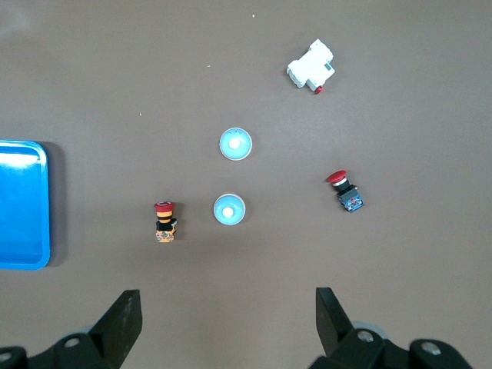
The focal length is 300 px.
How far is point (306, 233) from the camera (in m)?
0.61
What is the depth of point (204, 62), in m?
0.58
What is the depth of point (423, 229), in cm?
59.6
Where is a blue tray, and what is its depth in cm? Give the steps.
Pixel: (24, 203)
Opposite edges: (24, 141), (24, 269)
Span in the image = 269 - 141 = 128 px
Real span: about 26.2 cm
Depth = focal length * real span / span in the image = 300 * 26.2 / 128 = 61.4 cm
